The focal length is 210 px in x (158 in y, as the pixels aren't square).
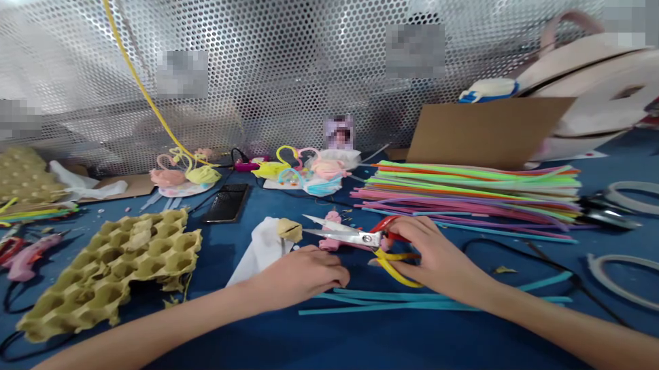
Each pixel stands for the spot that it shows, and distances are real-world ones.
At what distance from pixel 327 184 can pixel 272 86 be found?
32.8cm

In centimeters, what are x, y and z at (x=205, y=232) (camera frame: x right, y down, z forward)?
(-25.3, 12.9, 39.2)

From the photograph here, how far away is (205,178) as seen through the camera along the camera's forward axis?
518 mm

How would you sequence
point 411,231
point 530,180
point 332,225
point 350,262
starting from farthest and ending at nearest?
point 530,180, point 350,262, point 411,231, point 332,225

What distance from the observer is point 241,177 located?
1.911 feet

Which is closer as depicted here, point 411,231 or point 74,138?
point 411,231

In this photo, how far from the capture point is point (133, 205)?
1.588ft

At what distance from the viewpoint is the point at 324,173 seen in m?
0.509

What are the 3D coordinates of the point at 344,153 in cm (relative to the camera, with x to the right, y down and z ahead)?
(3.3, -10.9, 59.0)

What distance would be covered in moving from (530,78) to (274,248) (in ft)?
1.990

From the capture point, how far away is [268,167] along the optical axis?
51.7cm

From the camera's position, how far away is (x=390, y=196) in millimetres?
455

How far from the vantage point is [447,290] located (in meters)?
0.243

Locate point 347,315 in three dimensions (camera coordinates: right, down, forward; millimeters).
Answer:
(22, 219, 261)

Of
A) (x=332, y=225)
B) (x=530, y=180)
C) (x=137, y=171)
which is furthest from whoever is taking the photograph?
(x=137, y=171)

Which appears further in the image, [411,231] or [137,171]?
[137,171]

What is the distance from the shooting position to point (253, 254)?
0.335m

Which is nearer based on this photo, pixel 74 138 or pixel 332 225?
pixel 332 225

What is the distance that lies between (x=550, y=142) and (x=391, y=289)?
0.479 m

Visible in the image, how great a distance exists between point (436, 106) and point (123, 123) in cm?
75.1

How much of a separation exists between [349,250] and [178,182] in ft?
1.635

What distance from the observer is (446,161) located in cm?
53.2

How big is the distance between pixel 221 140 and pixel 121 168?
1.271ft
